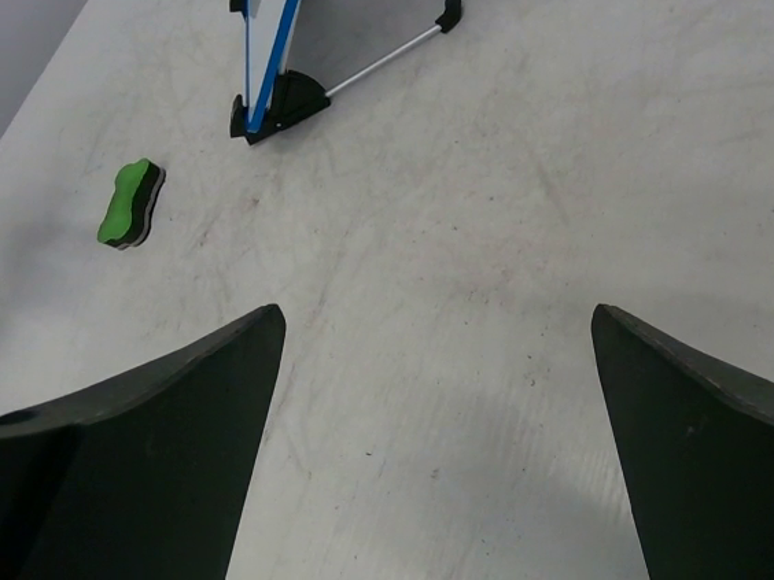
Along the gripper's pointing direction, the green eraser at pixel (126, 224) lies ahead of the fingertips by 0.195m.
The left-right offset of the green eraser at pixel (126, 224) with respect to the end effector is 0.237m to the left.
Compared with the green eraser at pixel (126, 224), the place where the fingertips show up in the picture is lower.
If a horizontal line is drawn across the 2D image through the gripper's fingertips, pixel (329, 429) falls below it.
